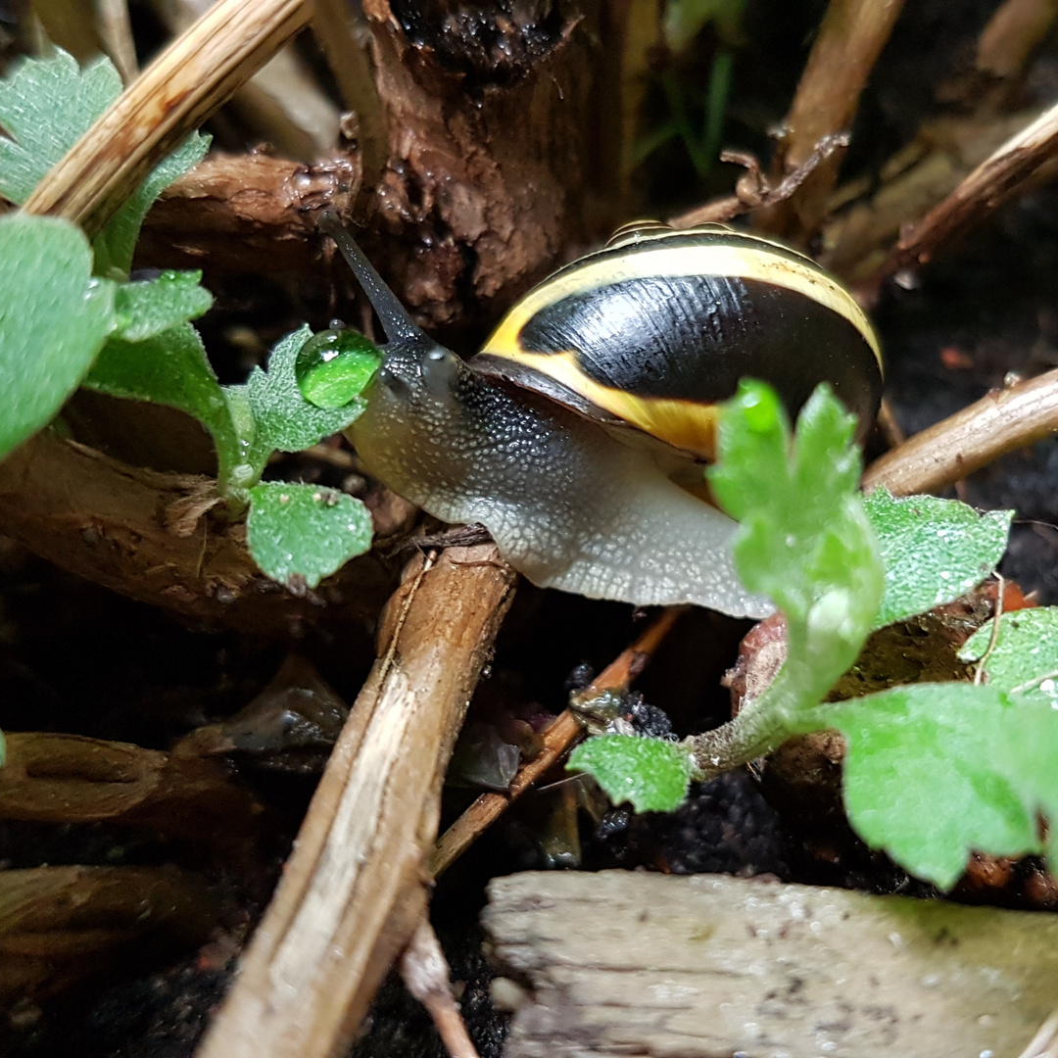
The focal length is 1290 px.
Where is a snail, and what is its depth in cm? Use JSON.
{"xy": [609, 406], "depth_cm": 7.2}
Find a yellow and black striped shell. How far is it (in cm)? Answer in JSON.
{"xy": [687, 332], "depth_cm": 7.2}
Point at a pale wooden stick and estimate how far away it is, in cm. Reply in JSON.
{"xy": [1053, 410], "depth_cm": 6.3}
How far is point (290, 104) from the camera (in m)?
0.079
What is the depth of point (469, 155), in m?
0.063
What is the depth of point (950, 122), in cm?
9.0
